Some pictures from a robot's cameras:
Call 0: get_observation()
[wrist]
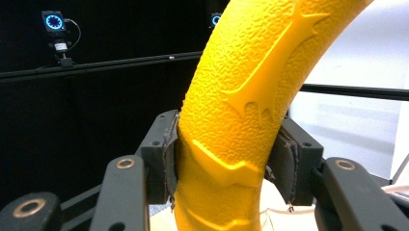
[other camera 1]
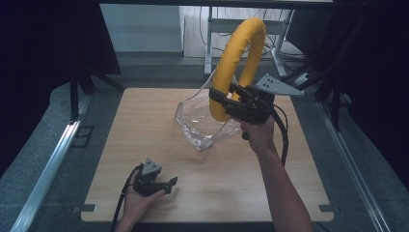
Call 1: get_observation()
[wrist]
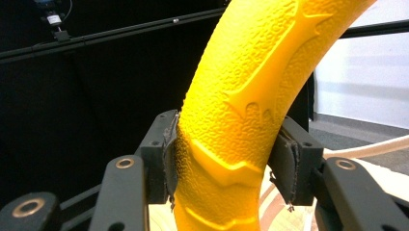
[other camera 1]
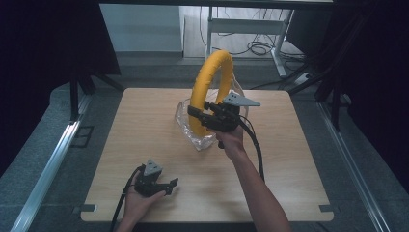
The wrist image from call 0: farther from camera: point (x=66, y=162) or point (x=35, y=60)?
Point (x=66, y=162).
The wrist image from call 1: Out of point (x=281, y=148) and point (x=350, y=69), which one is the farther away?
Point (x=350, y=69).
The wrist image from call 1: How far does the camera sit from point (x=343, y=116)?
~156.5 cm.
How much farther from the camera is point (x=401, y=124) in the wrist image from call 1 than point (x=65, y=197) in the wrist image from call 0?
17.5 cm.
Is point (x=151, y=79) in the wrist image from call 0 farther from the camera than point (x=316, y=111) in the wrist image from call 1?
No.
